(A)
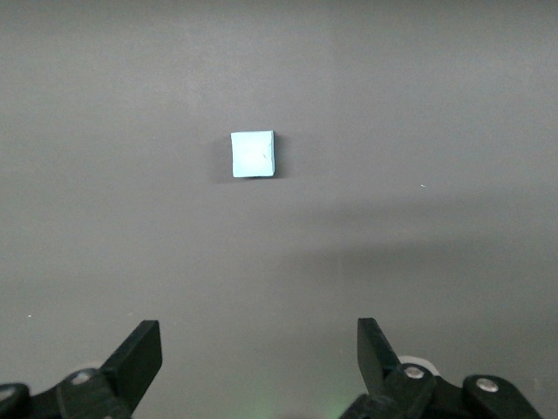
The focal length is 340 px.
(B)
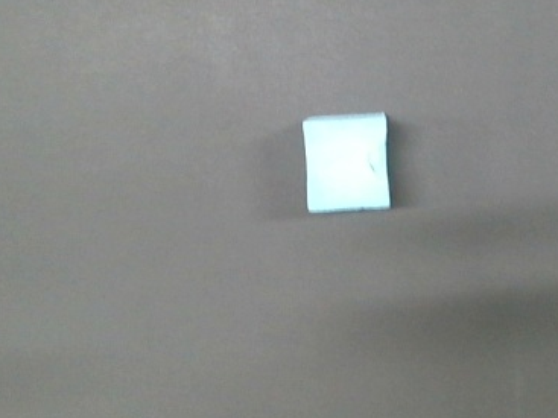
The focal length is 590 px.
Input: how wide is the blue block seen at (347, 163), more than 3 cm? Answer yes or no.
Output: yes
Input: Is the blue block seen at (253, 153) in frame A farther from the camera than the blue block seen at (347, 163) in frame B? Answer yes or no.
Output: yes
